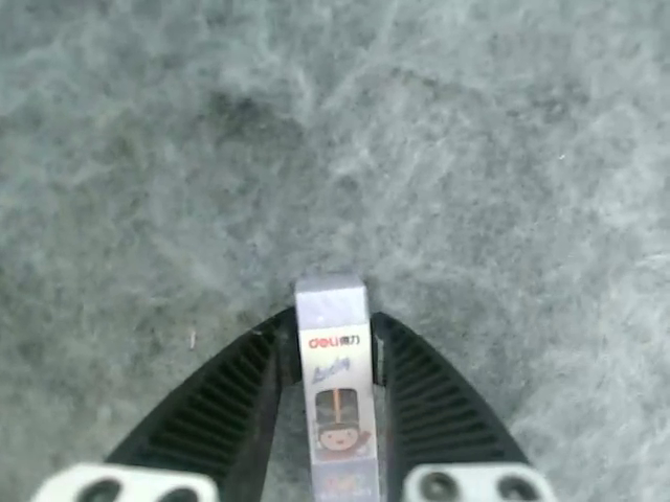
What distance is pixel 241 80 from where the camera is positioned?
0.105m

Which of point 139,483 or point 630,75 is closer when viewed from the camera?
point 139,483

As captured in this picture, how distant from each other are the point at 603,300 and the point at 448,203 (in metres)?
0.055

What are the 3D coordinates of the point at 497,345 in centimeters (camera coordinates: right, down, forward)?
(4.2, 2.6, 13.0)

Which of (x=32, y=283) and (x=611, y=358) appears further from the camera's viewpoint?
(x=611, y=358)

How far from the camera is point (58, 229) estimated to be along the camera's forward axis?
10.4 centimetres

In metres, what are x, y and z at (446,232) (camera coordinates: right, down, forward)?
(0.026, -0.005, 0.121)

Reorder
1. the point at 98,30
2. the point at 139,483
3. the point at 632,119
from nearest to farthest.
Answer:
the point at 139,483 < the point at 98,30 < the point at 632,119

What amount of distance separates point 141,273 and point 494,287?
89 millimetres

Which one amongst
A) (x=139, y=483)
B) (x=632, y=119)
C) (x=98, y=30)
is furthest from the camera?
(x=632, y=119)

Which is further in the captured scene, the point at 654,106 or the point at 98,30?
the point at 654,106

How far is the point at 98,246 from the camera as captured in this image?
106 millimetres

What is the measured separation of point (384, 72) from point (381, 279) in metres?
0.050

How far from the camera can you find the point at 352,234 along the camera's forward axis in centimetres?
11.6

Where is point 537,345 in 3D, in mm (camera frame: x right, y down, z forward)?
(54, 26, 132)

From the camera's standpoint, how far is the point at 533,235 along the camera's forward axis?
0.412 ft

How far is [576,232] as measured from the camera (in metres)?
0.128

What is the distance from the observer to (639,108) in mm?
124

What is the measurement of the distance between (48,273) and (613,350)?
0.149 m

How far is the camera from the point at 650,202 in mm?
130

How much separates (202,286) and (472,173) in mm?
72

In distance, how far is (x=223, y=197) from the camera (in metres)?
0.109
